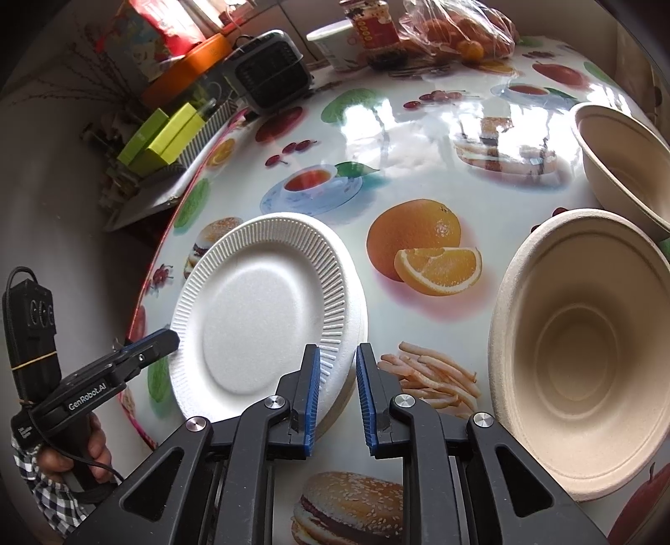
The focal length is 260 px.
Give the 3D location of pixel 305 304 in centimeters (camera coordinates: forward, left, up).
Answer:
(15.5, 1.7, -1.1)

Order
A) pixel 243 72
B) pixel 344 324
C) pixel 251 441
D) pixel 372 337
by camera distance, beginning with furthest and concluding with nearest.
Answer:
1. pixel 243 72
2. pixel 372 337
3. pixel 344 324
4. pixel 251 441

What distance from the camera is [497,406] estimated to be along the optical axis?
0.071 meters

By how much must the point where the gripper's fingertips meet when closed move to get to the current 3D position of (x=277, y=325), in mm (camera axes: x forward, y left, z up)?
(30, 37, 11)

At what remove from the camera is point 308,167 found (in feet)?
0.790

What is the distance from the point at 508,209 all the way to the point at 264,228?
0.569ft

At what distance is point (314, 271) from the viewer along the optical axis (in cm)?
15.5

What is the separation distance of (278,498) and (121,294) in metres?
1.152

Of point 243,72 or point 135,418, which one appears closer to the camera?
point 135,418

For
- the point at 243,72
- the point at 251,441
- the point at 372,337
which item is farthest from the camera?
the point at 243,72

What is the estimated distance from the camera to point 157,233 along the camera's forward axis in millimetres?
874

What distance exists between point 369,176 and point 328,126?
0.118 meters

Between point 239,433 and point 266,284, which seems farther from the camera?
point 266,284

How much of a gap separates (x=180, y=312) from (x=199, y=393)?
0.073 meters

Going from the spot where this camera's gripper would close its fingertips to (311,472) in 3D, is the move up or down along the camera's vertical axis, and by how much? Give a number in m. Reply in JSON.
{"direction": "down", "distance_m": 0.079}

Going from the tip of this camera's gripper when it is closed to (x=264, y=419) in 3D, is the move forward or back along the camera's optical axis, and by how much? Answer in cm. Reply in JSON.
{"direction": "back", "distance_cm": 6.1}

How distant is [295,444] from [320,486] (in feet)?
0.316

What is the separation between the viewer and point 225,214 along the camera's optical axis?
27.5cm

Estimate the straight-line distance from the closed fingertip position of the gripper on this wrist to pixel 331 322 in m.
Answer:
0.019

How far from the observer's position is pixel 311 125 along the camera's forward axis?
28.0cm

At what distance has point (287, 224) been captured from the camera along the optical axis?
17.1 centimetres

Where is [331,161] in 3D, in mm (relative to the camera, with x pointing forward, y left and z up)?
(230, 3, 120)

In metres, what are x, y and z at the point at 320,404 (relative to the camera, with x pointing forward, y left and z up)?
(0.119, 0.007, -0.060)

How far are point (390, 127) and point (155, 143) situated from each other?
49.6cm

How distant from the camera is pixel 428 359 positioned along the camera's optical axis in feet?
0.427

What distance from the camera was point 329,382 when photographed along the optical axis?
4.73 inches

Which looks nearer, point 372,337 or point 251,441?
point 251,441
